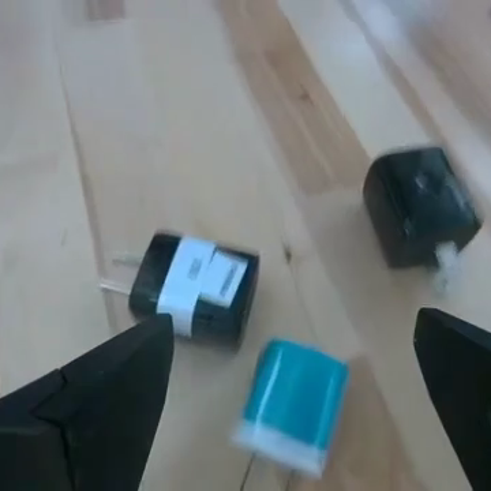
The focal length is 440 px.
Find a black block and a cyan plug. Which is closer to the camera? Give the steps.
Black block: at (419, 205), depth ≈ 16.6 cm
Cyan plug: at (289, 400), depth ≈ 13.4 cm
Comparison: 13.4 < 16.6
Closer: cyan plug
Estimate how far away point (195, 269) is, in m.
0.15
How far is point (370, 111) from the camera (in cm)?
23.0
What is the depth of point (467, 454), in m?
0.09
